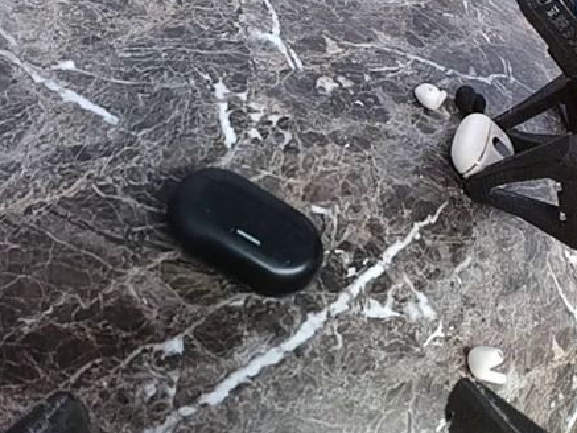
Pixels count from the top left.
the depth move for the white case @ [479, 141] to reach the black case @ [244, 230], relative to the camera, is closer
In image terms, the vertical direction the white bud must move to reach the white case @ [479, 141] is up.
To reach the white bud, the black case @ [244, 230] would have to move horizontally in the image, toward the right.
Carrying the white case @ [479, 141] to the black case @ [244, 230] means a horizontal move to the left in the frame.
